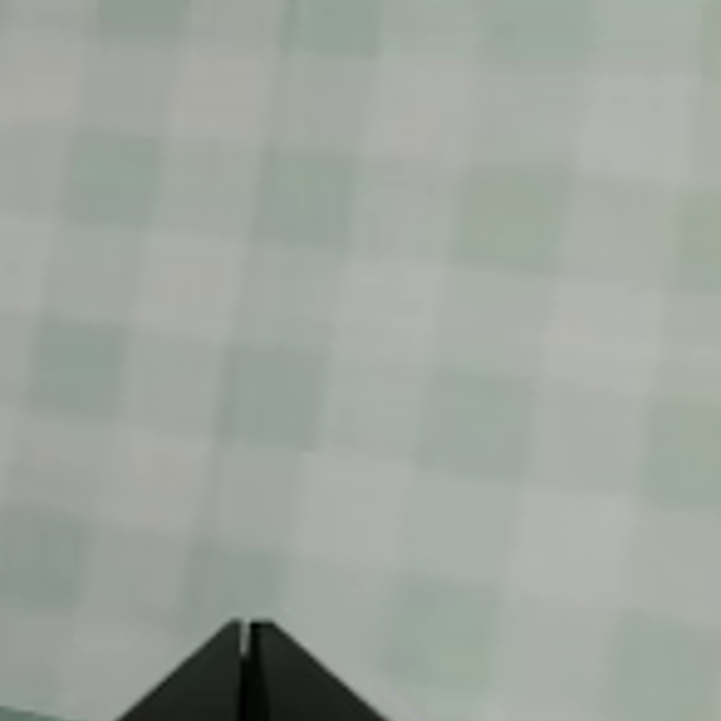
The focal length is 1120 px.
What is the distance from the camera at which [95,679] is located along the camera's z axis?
43.0 centimetres

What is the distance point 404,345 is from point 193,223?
3.89 inches

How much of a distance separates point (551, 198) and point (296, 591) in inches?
6.97

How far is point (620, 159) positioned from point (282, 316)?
13.9 centimetres

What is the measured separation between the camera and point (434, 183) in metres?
0.442

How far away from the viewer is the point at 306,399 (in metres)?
0.438

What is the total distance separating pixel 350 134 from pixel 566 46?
0.284 ft

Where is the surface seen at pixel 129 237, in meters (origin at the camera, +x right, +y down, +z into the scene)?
(-0.094, -0.050, 0.455)

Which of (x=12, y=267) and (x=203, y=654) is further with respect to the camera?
(x=12, y=267)

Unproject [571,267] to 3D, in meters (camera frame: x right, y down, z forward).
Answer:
(0.078, -0.034, 0.434)

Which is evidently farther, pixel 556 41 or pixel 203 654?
pixel 556 41

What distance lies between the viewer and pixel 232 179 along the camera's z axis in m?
0.451

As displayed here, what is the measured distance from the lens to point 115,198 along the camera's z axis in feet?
1.503

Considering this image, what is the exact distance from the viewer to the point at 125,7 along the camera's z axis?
0.465m

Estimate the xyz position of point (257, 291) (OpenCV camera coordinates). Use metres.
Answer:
(-0.041, -0.027, 0.446)

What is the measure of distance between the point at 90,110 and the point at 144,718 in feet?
1.179

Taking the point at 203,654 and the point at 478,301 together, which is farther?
the point at 478,301

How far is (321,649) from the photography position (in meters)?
0.426

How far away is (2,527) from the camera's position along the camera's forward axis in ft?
1.447

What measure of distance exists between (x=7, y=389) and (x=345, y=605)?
0.163 m

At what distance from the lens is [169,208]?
1.492ft
